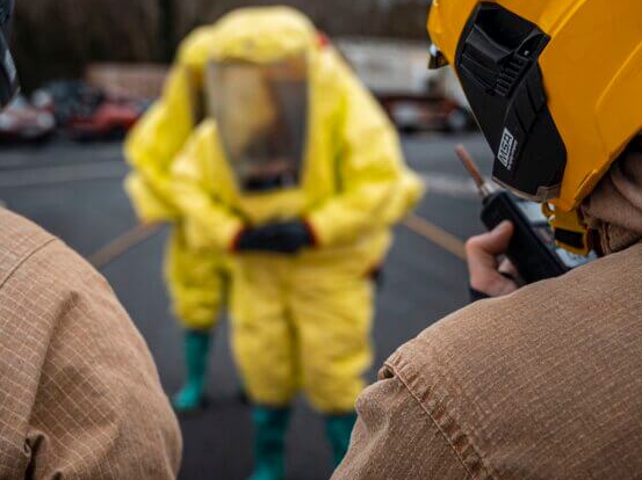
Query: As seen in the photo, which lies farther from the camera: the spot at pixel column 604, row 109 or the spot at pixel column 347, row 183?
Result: That's the spot at pixel column 347, row 183.
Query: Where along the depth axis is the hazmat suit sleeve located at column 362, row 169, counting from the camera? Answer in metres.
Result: Around 3.06 meters.
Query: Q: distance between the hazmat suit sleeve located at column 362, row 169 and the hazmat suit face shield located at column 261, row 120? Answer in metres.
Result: Somewhere around 0.39 meters.
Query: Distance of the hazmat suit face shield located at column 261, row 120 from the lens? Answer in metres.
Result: The camera is 3.15 meters from the hazmat suit face shield located at column 261, row 120.
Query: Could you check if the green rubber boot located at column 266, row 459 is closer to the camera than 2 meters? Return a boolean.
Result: false
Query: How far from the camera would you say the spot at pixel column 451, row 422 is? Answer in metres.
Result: Somewhere near 1.28 meters.
